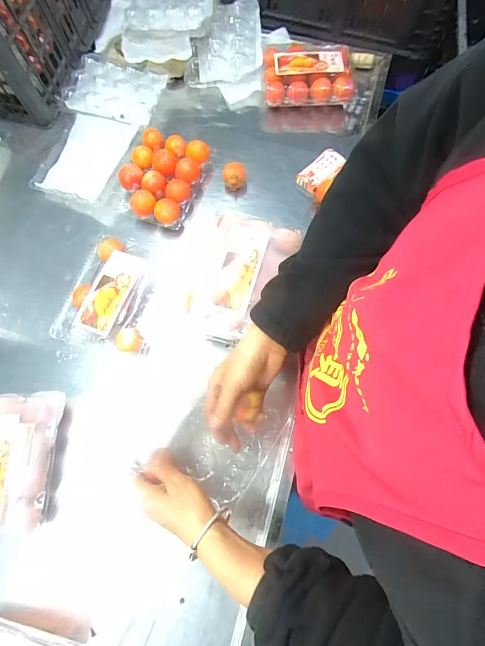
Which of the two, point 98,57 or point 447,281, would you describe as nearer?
point 447,281

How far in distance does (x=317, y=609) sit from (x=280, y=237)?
43.1 cm

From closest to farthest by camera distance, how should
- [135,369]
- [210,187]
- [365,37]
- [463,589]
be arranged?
[463,589] < [135,369] < [210,187] < [365,37]

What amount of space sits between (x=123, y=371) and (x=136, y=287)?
145 millimetres

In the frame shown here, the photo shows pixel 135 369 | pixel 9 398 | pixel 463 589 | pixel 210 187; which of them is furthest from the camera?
pixel 210 187

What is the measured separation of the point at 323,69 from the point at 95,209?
53.7 centimetres

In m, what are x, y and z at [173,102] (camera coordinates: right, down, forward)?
(-0.153, -0.490, 0.779)

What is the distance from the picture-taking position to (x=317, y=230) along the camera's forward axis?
1.304ft

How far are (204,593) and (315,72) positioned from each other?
36.28 inches

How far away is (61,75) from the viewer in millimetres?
723

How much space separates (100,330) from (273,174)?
1.426 feet

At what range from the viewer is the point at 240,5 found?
0.74 m

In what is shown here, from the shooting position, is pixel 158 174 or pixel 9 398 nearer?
pixel 9 398

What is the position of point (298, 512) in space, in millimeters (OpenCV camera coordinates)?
(89, 303, 560)

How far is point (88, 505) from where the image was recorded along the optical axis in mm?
540

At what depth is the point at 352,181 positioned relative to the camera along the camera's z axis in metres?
0.35

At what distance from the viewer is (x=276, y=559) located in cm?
33.5

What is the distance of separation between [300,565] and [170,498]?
0.505ft

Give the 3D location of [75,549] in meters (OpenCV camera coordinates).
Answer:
(-0.247, 0.336, 0.519)

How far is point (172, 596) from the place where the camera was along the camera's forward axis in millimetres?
472

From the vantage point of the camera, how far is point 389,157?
31.6 centimetres

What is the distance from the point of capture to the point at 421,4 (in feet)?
2.30

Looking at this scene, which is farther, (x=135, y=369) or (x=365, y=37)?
(x=365, y=37)
